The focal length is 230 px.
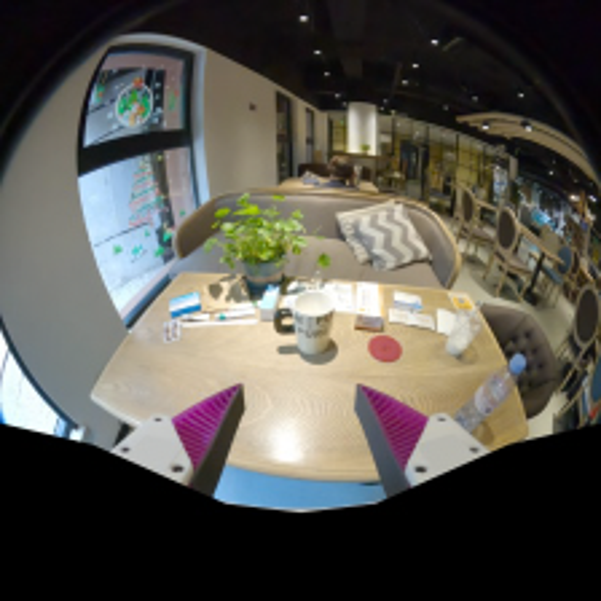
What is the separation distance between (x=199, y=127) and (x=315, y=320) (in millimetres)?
1908

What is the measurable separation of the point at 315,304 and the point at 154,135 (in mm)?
1574

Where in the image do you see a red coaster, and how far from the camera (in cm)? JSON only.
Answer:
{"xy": [387, 347], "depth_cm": 56.2}

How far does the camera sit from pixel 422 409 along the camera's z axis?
0.413 metres

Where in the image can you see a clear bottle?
(492, 398)

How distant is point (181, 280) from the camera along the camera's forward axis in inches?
32.55

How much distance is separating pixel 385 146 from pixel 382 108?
1116 millimetres

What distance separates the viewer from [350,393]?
46.1 cm

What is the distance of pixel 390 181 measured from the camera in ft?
15.420

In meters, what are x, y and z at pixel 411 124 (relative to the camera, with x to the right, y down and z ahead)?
(2.849, -4.522, 4.232)

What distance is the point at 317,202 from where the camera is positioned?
1.533 m

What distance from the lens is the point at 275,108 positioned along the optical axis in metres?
2.656

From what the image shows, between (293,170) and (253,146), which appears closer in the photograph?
(253,146)

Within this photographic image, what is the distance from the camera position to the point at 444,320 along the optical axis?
2.089 feet

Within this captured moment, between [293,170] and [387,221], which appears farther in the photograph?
[293,170]

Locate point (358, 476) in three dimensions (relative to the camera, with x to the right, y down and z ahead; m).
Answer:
(0.099, 0.311, 0.313)

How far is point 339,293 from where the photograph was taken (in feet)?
2.462

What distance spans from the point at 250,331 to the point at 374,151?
5.162 meters

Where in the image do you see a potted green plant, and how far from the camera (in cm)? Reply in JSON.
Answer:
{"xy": [261, 237], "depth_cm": 63.5}

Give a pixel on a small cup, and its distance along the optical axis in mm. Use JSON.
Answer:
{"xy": [315, 323], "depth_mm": 481}

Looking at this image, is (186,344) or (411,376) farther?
(186,344)

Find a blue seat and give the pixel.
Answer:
[296,492]

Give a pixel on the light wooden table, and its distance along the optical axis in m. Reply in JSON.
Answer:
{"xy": [269, 398], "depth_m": 0.453}
